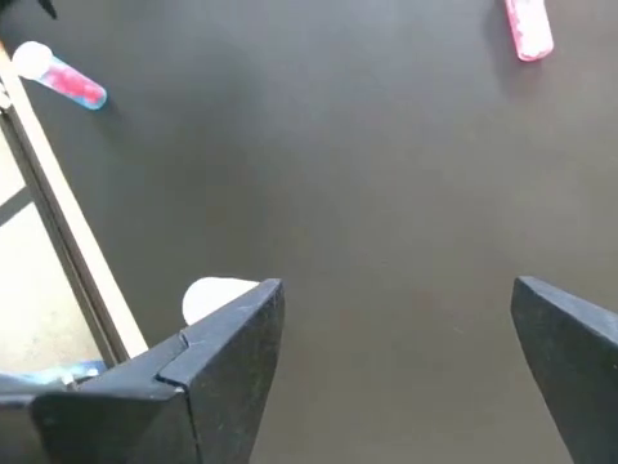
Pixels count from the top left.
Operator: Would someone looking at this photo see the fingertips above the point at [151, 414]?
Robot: yes
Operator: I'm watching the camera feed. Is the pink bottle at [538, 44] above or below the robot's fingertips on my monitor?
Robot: above
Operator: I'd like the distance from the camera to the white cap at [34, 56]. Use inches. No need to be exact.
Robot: ~12 in
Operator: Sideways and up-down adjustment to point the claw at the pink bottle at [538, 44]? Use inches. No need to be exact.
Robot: right by 4 in, then up by 3 in
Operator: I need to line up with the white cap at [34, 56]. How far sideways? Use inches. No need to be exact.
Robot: left by 10 in
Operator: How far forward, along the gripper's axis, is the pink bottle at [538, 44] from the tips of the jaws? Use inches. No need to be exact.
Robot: ~8 in
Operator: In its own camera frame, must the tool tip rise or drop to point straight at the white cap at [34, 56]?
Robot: up
